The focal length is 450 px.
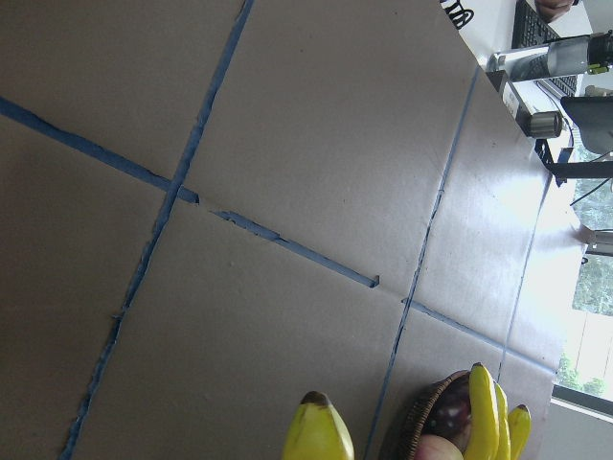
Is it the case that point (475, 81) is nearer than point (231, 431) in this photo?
No

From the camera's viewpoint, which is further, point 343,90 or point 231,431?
point 343,90

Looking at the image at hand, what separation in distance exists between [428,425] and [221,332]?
39.0 cm

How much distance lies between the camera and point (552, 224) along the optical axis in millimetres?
1036

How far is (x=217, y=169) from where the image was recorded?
0.39 meters

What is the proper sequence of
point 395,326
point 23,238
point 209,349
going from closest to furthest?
point 23,238
point 209,349
point 395,326

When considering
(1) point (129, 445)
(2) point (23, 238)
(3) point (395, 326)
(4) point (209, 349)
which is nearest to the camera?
(2) point (23, 238)

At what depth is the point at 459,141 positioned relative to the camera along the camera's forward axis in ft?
2.27

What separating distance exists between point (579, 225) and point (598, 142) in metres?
0.26

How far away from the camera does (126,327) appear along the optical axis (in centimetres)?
35.1

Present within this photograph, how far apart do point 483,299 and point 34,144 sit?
0.74 m

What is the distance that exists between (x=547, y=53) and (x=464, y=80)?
329 mm

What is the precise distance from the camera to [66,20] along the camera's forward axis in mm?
301

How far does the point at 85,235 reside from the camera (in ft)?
1.06

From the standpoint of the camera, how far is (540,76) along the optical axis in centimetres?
90.2

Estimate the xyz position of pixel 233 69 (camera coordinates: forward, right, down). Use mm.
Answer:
(395, -65, -145)

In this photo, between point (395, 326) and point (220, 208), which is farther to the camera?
point (395, 326)

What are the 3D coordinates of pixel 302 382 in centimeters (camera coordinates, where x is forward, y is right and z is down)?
(49.7, -0.5, 16.8)

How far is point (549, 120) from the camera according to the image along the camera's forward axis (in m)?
0.95

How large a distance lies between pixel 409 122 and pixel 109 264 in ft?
1.38

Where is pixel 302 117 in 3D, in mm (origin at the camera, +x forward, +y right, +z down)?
(458, -5, -118)

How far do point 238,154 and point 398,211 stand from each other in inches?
10.49

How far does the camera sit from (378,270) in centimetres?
57.8
